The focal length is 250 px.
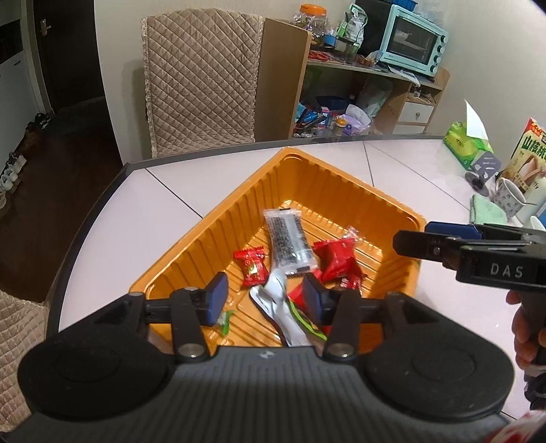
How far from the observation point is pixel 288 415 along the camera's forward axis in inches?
1.54

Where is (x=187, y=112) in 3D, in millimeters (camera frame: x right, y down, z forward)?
(-306, -397, 888)

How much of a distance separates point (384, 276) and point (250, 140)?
92.2cm

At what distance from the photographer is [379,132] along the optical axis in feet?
3.87

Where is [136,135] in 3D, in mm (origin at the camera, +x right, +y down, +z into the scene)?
(-667, -410, 1132)

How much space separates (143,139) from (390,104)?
1.26 m

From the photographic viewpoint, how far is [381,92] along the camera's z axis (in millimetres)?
1065

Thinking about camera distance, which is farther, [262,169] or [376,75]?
[376,75]

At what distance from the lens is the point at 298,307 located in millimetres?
235

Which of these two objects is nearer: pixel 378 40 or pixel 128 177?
pixel 128 177

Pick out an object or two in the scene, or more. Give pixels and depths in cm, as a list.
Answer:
- white desk [136,211]: 31.7 cm
- silver-and-green wrapper [283,306]: 23.2 cm
- small red candy packet [253,268]: 26.2 cm
- orange plastic tray [345,190]: 31.3 cm

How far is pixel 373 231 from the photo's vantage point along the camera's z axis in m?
0.32

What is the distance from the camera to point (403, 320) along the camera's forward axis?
6.9 centimetres

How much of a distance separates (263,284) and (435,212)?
0.35 meters

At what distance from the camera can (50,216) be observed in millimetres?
1112

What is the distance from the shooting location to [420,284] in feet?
0.96

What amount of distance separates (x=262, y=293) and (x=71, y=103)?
2922 millimetres

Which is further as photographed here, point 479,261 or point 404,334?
point 479,261
